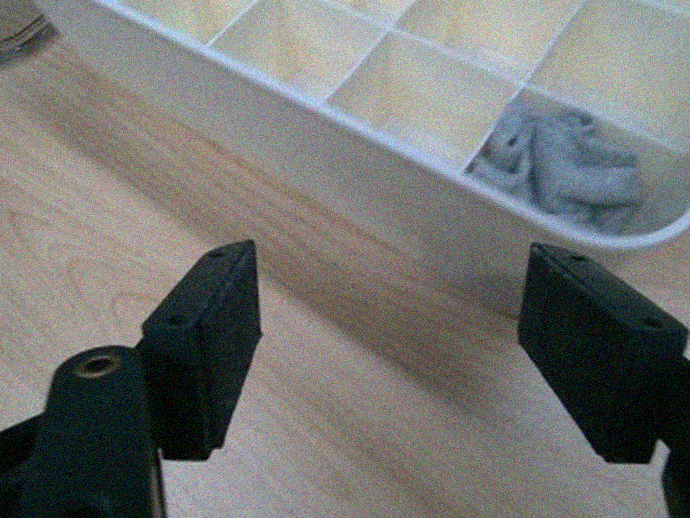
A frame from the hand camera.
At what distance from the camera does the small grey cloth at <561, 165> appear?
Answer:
roughly 0.160 m
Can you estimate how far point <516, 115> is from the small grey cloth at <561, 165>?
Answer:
roughly 0.025 m
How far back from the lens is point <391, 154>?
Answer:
roughly 0.126 m
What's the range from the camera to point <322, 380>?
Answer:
roughly 0.176 m
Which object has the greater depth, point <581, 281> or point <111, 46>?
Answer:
point <111, 46>
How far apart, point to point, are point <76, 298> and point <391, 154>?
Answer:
roughly 0.154 m
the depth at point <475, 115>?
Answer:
roughly 0.196 m
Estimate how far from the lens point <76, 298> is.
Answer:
roughly 0.200 m
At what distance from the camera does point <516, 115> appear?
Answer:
roughly 0.168 m
